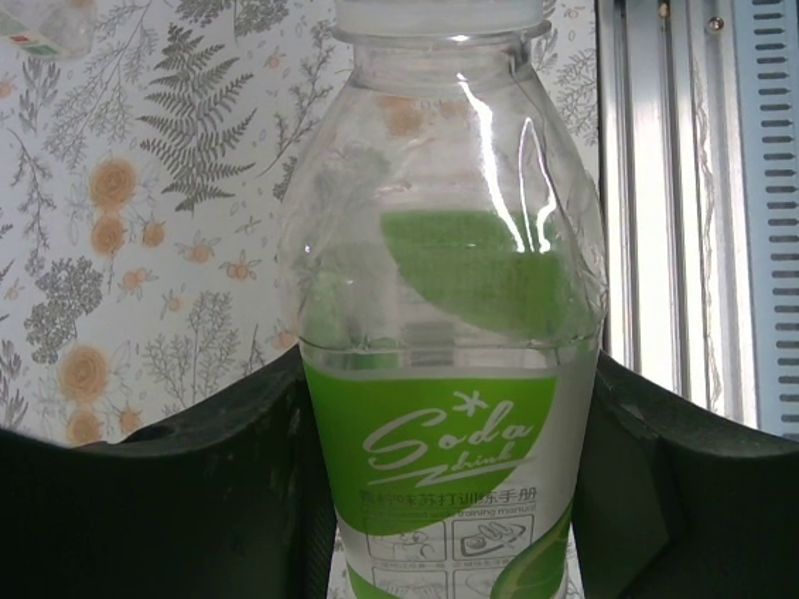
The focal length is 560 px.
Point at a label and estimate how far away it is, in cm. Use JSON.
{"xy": [454, 464], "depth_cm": 9.2}
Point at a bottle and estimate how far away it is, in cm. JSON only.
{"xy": [45, 9], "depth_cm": 42.1}
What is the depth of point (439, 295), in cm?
8.2
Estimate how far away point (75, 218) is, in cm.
43.3
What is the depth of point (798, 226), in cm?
35.2
